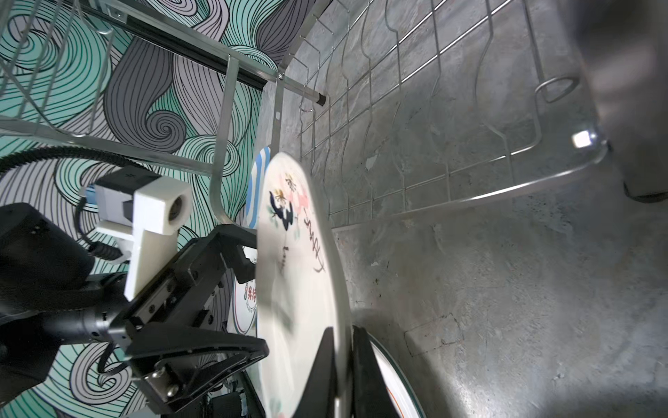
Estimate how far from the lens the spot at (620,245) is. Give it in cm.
Approximately 11.9 centimetres.
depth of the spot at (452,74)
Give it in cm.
Approximately 21.0 centimetres.
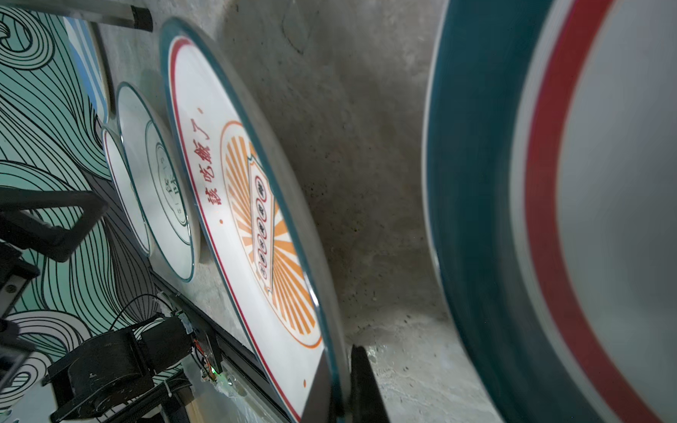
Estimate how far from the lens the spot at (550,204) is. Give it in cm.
Approximately 6.2 centimetres.
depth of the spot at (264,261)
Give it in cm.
Approximately 17.6 centimetres.
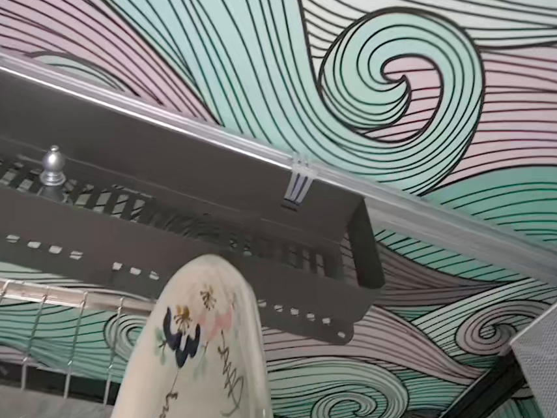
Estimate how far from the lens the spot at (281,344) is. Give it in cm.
Approximately 59.7 centimetres.
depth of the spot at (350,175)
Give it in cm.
Approximately 43.3 centimetres.
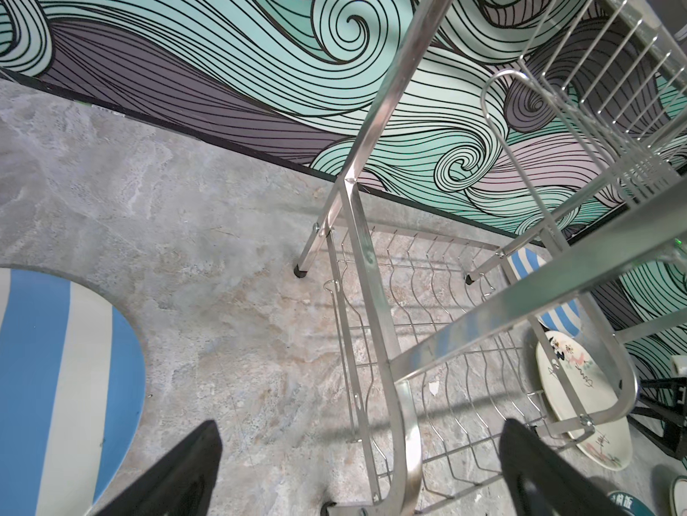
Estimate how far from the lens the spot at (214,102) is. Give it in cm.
Approximately 41.7 centimetres.
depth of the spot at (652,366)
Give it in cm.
Approximately 60.3 centimetres.
